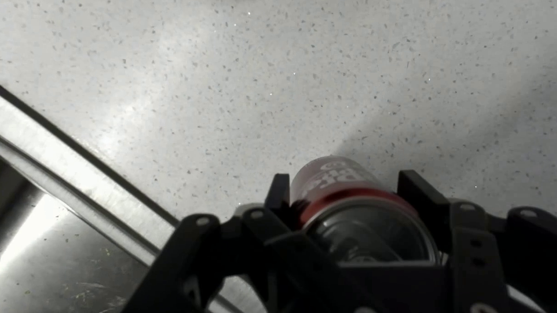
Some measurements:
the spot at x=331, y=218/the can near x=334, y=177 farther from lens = The can near x=334, y=177.
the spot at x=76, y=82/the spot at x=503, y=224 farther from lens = The spot at x=76, y=82.
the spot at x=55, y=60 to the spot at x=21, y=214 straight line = 12.7 centimetres.
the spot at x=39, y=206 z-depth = 27.1 centimetres.
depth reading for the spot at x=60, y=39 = 24.6 centimetres.
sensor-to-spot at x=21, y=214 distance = 27.2 centimetres.
